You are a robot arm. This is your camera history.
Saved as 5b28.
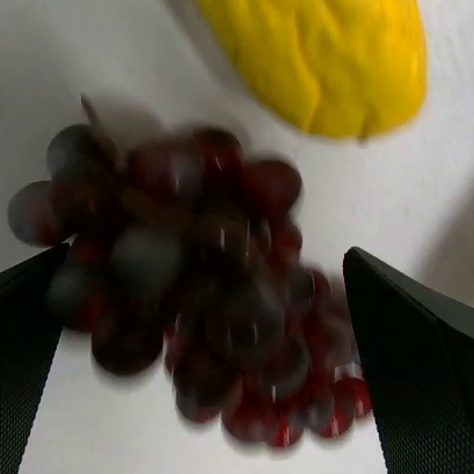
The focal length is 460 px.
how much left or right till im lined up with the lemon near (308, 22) right 0.021 m
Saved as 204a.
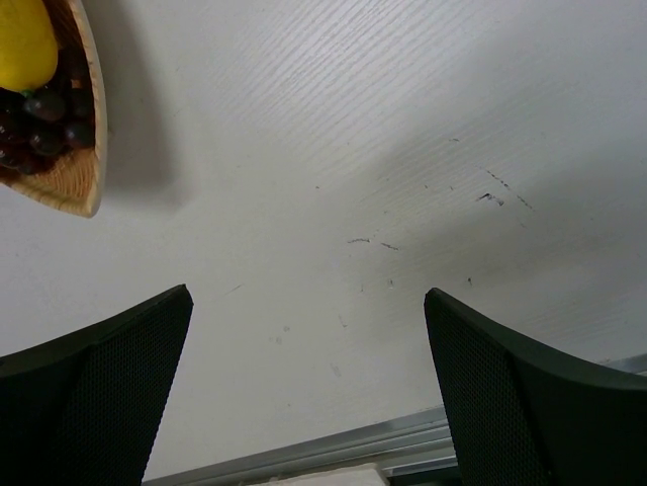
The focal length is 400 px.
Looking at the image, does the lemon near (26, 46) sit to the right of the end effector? no
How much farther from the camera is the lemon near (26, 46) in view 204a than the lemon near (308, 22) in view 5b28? 0.149 m
